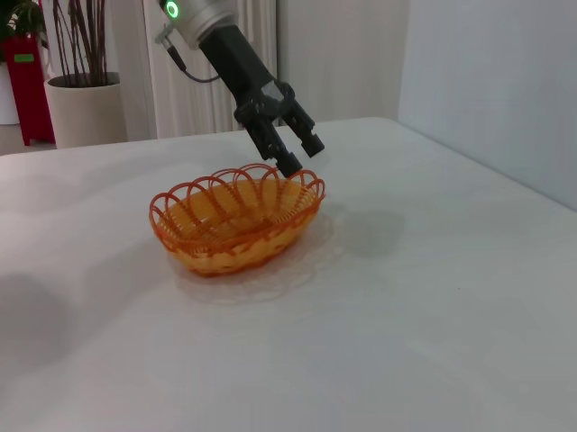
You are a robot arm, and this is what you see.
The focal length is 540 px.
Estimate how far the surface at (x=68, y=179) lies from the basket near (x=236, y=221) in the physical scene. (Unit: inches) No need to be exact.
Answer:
9
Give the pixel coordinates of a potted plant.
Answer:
(x=87, y=104)
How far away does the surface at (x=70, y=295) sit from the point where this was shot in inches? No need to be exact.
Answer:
17
